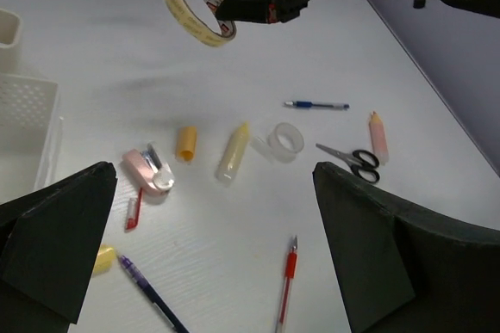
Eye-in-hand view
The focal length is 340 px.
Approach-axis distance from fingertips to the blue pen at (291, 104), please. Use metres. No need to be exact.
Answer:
Approximately 0.30 metres
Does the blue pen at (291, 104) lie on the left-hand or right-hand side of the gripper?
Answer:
Right
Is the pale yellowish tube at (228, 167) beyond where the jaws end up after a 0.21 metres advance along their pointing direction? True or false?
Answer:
False
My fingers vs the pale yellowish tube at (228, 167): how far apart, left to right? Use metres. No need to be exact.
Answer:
0.01 metres right
